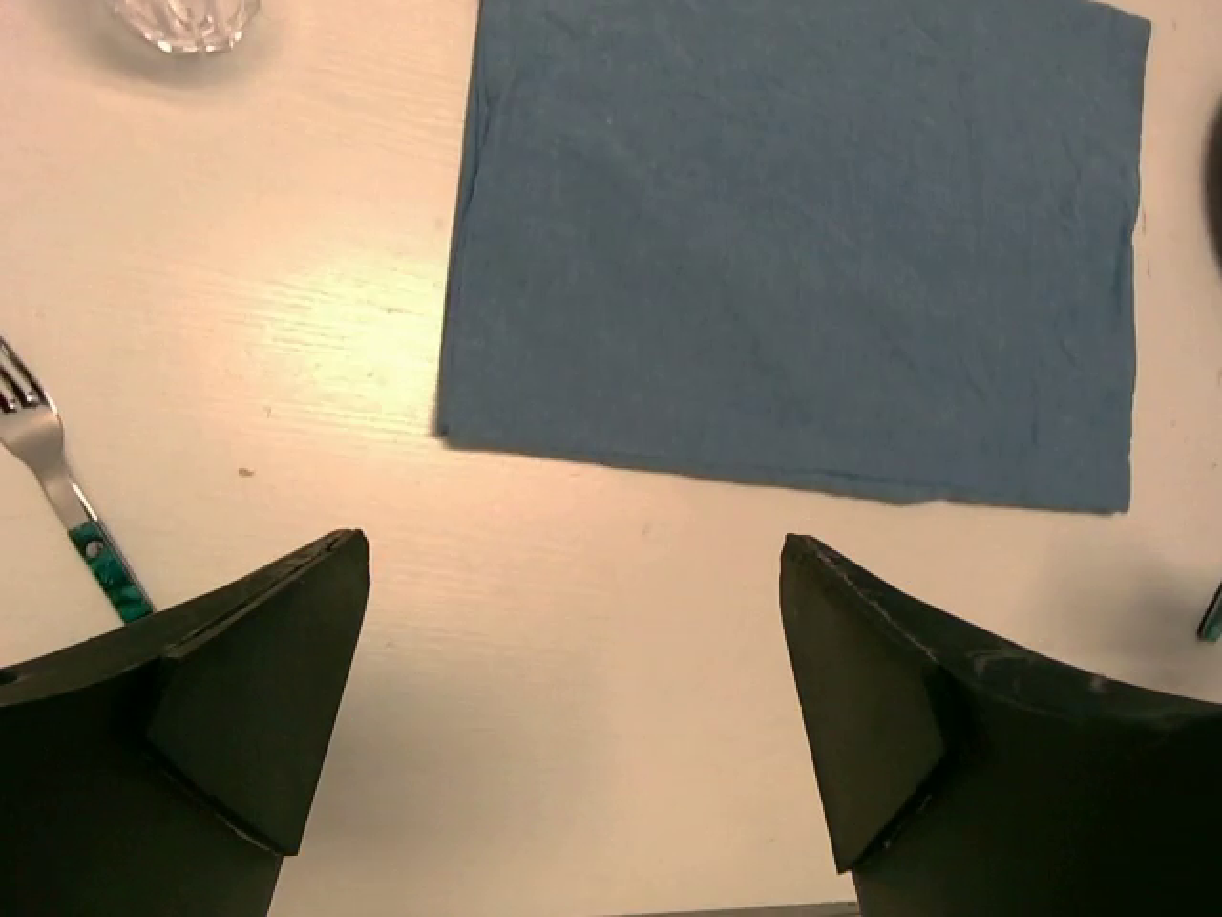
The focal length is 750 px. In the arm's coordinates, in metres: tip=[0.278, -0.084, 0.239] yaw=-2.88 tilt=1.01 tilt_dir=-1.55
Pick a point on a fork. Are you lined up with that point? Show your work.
Fork: pixel (31, 428)
Spot straight below the gripper: (419, 536)
Gap right in the image: about -0.164 m
Gap up in the image: about 0.046 m
Image right, in the arm's axes = (cos(yaw), sin(yaw)) = (cos(-2.88), sin(-2.88)) = (-0.966, -0.259)
Image up, in the arm's axes = (-sin(yaw), cos(yaw)) = (0.259, -0.966)
Move = gap right * image right + gap up * image up = -0.164 * (-0.966, -0.259) + 0.046 * (0.259, -0.966) = (0.170, -0.002) m
Target = tip + move = (0.278, -0.084) + (0.170, -0.002) = (0.448, -0.086) m
Distance to move = sqrt(0.170^2 + (-0.002)^2) = 0.170 m
Lined up (within 0.02 m)? 0.170 >= 0.02, so no
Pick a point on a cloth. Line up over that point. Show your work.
Cloth: pixel (795, 243)
Spot straight below the gripper: (419, 536)
Gap right in the image: about 0.212 m
Gap up in the image: about 0.172 m
Image right, in the arm's axes = (cos(yaw), sin(yaw)) = (cos(-2.88), sin(-2.88)) = (-0.966, -0.259)
Image up, in the arm's axes = (-sin(yaw), cos(yaw)) = (0.259, -0.966)
Move = gap right * image right + gap up * image up = 0.212 * (-0.966, -0.259) + 0.172 * (0.259, -0.966) = (-0.160, -0.221) m
Target = tip + move = (0.278, -0.084) + (-0.160, -0.221) = (0.118, -0.305) m
Distance to move = sqrt((-0.160)^2 + (-0.221)^2) = 0.273 m
Lined up to begin with (within 0.02 m)? 0.273 >= 0.02, so no
